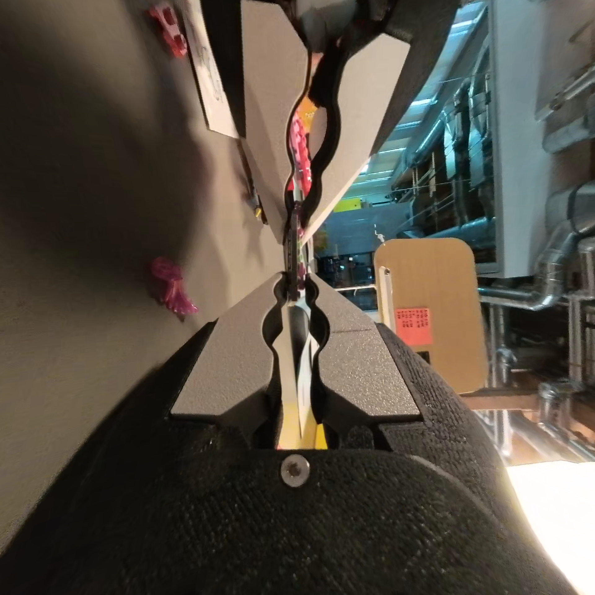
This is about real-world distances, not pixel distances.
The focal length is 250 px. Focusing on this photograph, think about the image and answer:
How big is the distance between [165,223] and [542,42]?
397.0 centimetres

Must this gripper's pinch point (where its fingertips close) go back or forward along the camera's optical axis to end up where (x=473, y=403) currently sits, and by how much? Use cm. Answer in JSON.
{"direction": "forward", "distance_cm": 257.2}

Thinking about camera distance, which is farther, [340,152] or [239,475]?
[340,152]

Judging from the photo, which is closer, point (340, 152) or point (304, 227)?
point (340, 152)

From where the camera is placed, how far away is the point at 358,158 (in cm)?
12.2

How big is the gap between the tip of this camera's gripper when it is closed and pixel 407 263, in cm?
46.6

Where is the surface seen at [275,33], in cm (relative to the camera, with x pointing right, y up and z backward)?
(-0.8, 9.5, -9.0)

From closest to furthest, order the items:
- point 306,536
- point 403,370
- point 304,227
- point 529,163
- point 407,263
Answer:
point 306,536 < point 403,370 < point 304,227 < point 407,263 < point 529,163

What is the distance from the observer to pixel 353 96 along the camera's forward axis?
105 mm

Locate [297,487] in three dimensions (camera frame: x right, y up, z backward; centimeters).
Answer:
(0.0, -3.7, -4.8)

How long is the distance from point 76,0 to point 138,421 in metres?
0.118

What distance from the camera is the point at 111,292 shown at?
7.4 centimetres

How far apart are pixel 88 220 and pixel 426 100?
21.063 ft

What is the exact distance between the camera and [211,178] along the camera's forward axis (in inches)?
5.54

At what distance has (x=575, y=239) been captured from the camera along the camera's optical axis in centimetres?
222.9

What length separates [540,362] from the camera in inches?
112.48

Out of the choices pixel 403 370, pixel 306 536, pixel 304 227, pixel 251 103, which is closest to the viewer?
pixel 306 536

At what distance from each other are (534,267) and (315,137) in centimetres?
336.4

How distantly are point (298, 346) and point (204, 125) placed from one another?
27.7 centimetres

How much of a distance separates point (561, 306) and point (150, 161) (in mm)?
3931

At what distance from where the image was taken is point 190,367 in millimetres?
78

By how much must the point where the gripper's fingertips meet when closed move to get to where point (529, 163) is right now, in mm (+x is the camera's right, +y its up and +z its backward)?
(2275, 1296, -2291)

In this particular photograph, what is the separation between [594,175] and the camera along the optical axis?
2377 millimetres

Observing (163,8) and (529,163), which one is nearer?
(163,8)

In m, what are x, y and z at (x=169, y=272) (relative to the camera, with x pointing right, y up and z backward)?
(-0.047, 0.009, -0.092)

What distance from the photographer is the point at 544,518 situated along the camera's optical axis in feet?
2.153

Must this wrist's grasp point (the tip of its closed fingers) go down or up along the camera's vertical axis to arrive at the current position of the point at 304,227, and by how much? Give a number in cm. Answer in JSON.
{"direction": "up", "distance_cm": 2.7}
